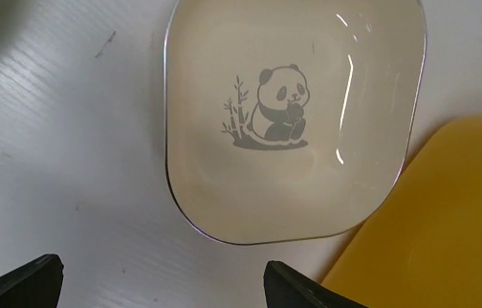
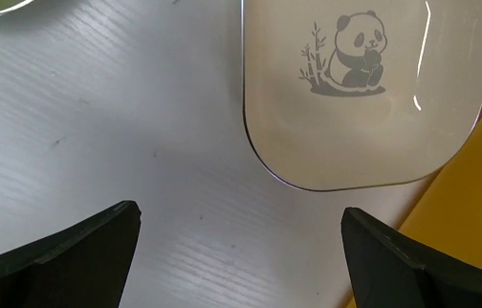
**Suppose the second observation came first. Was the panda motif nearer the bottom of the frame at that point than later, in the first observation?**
No.

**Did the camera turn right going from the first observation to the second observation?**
No.

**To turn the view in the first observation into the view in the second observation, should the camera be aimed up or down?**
Down.

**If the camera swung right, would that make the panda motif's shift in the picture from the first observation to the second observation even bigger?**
No.

